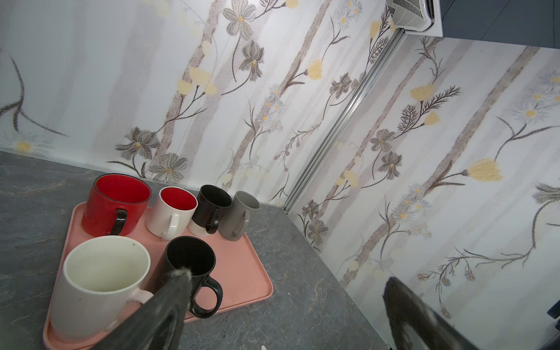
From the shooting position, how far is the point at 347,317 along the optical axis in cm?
58.7

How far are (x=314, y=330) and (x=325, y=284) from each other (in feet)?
0.638

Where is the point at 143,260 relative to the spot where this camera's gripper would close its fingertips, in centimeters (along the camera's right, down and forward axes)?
(-19.8, 6.3, 17.7)

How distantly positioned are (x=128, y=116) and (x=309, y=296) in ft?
2.211

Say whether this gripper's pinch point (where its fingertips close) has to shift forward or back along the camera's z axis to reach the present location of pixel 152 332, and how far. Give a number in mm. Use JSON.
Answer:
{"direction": "back", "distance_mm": 26}

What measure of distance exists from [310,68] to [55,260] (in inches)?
31.95

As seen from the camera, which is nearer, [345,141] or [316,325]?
[316,325]

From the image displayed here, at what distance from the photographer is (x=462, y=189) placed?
0.630m

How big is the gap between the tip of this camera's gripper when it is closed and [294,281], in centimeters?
54.5

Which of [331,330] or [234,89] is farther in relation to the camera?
[234,89]

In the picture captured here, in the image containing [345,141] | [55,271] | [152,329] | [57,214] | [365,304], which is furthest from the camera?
[345,141]

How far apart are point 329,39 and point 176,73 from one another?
21.60 inches

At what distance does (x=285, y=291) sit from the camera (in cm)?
52.4

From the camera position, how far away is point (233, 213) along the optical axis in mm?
535

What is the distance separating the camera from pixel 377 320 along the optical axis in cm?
69.6

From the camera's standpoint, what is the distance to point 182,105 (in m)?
0.571

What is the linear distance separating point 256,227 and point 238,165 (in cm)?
24.1

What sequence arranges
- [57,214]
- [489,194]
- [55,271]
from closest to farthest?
[55,271]
[57,214]
[489,194]

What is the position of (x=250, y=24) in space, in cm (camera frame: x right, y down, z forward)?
(-10.5, -40.5, 57.1)

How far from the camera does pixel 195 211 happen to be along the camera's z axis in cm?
48.2

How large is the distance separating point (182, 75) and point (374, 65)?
822 millimetres

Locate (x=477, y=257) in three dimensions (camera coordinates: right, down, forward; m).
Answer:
(0.560, 0.234, 0.574)

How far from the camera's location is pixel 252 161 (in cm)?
81.4

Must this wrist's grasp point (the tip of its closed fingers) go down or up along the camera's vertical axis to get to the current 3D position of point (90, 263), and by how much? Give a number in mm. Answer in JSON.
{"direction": "down", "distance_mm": 59}

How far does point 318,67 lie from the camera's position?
770mm

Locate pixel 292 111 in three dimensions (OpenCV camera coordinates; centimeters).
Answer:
(2.7, -23.8, 80.7)

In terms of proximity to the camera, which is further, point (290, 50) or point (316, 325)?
point (290, 50)
